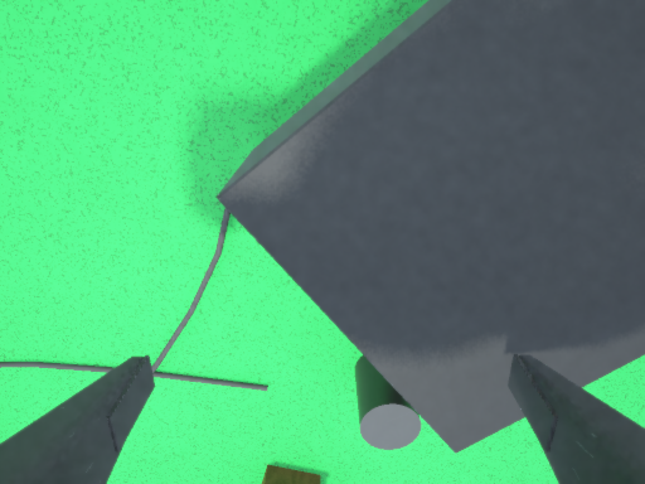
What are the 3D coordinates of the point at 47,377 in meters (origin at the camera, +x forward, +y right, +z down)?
(0.238, -0.152, 0.075)

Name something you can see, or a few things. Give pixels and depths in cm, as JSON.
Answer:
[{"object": "box", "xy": [470, 202], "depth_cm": 12.2}, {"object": "cylinder", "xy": [383, 410], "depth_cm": 19.4}]

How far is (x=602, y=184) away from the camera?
0.120m

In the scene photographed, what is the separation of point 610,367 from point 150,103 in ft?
0.653

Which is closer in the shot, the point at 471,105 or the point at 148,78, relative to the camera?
the point at 471,105

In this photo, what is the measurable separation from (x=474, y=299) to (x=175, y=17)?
0.498 ft

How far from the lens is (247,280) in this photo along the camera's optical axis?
0.699 ft

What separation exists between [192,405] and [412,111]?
0.682 feet

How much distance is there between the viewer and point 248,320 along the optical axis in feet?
0.730

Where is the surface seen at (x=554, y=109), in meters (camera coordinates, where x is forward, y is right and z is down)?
(0.112, 0.060, -0.035)

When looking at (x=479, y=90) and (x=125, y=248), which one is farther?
(x=125, y=248)

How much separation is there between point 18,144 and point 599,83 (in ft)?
0.712

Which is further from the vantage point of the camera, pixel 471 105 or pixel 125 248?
pixel 125 248

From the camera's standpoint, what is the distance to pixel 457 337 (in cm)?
14.1

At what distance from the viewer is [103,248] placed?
0.679ft

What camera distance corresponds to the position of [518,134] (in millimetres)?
115

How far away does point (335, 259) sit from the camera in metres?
0.130

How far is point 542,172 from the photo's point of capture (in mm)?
119
